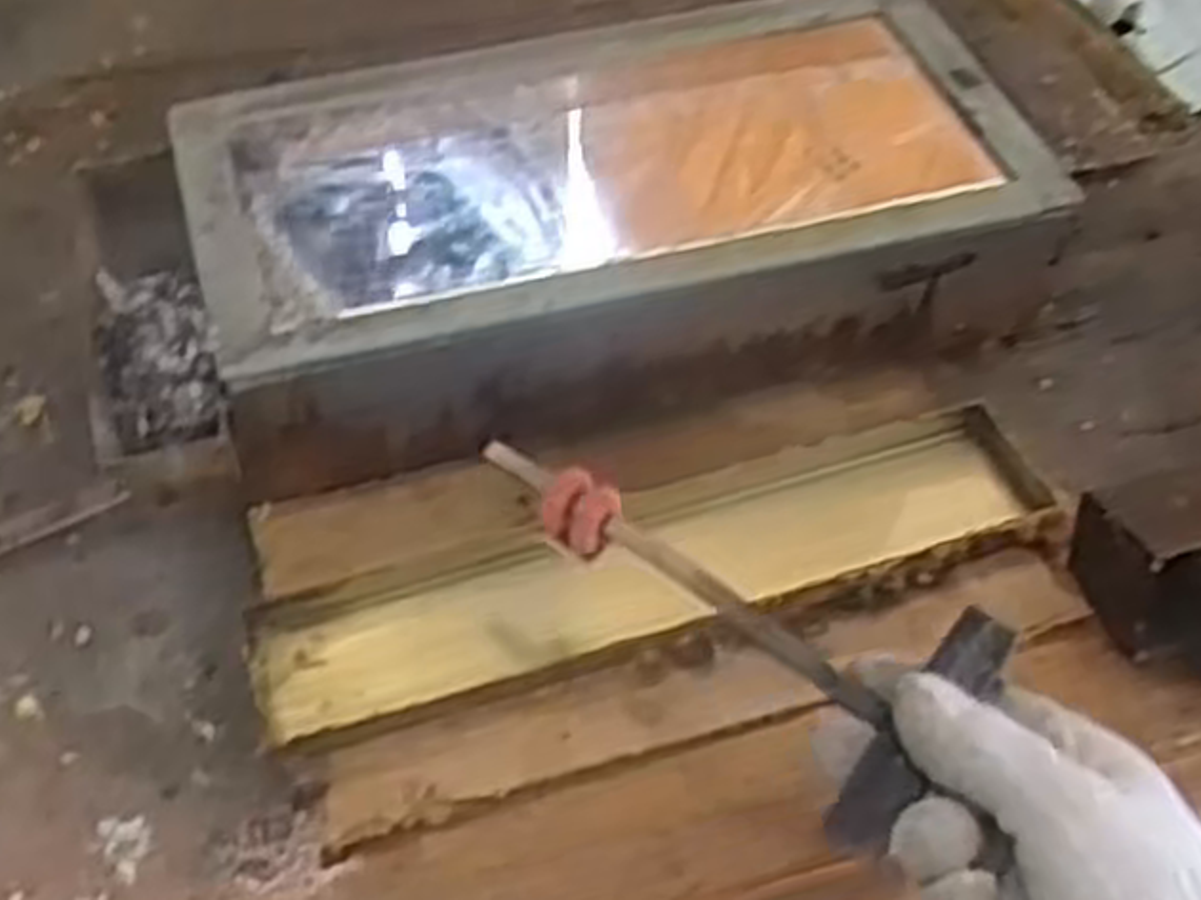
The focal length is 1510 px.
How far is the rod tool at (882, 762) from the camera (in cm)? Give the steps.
Edges: (481, 456), (1016, 644)
Real span parallel to the image plane: about 18.2 cm
Span in pixels = sqrt((1016 - 481)^2 + (644 - 456)^2) = 567 px
Distance = focal length * real span / span in pixels = 1510 * 18.2 / 567 = 48.5 cm
